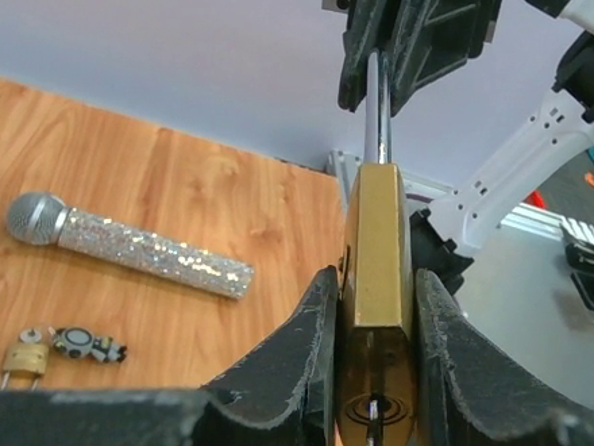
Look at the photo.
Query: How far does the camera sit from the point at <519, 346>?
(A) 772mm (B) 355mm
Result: (A) 772mm
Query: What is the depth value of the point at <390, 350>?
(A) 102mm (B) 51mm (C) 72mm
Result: (A) 102mm
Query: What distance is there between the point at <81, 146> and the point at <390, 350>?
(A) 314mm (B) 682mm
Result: (B) 682mm
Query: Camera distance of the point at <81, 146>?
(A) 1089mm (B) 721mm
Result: (B) 721mm
